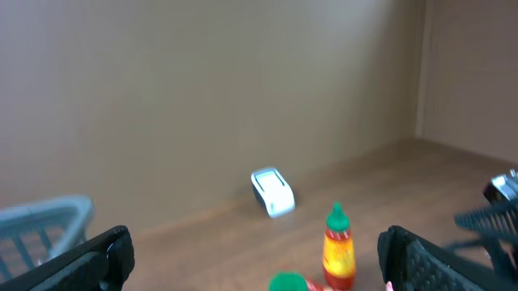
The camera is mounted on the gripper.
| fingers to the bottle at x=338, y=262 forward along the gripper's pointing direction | 0.26 metres |
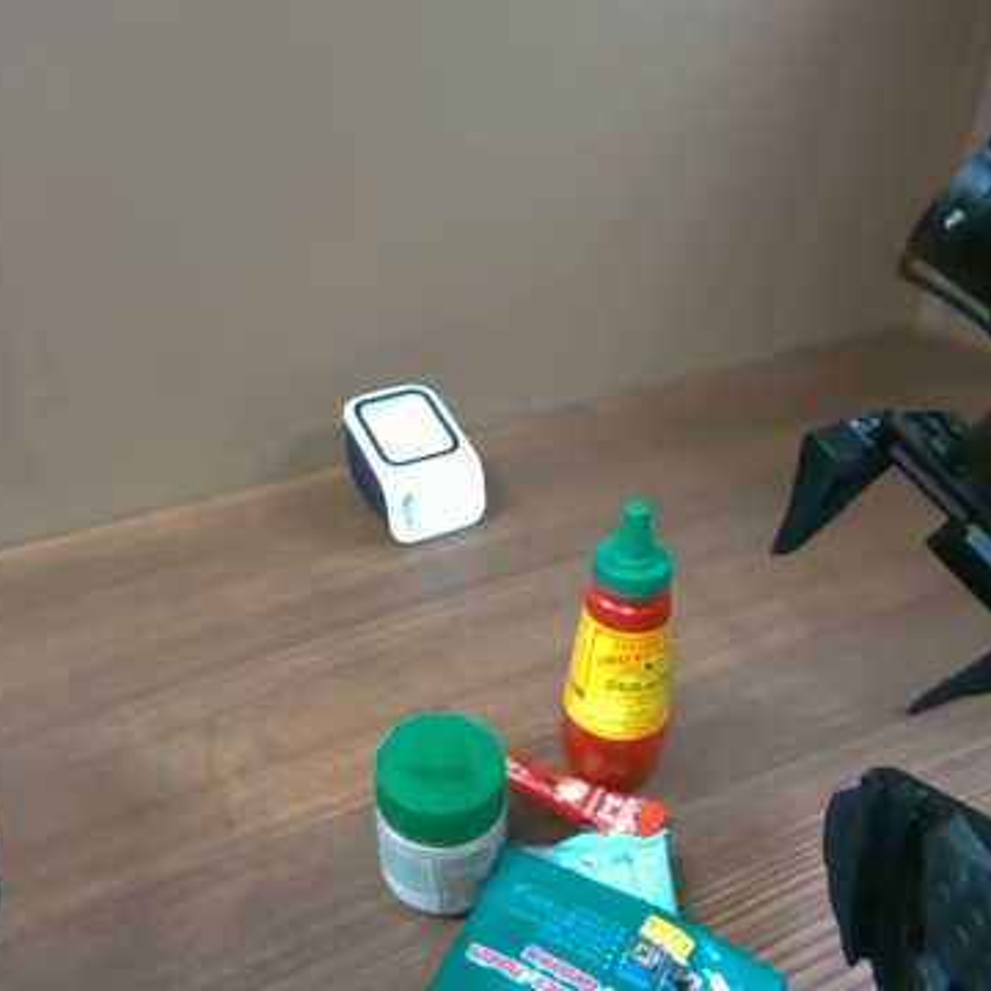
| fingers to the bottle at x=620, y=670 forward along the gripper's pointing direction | 0.31 metres |
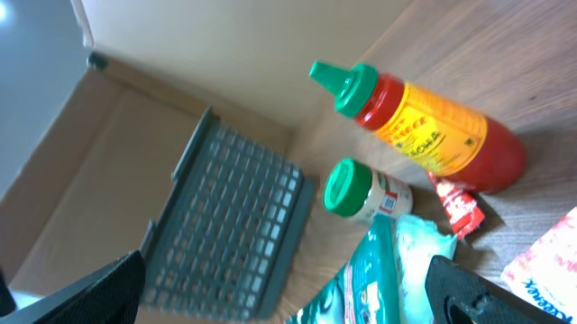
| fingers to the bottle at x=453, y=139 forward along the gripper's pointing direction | 0.13 metres |
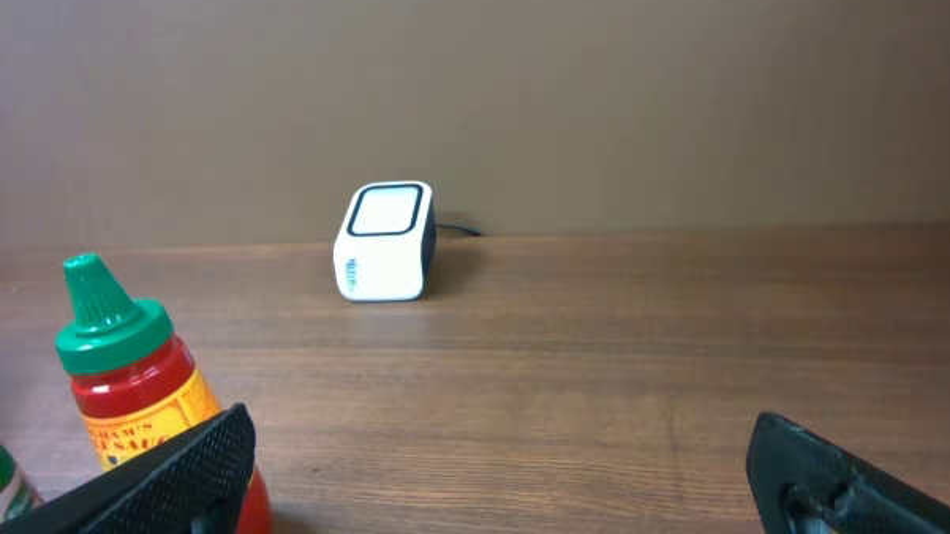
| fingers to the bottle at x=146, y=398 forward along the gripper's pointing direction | 0.09 metres |
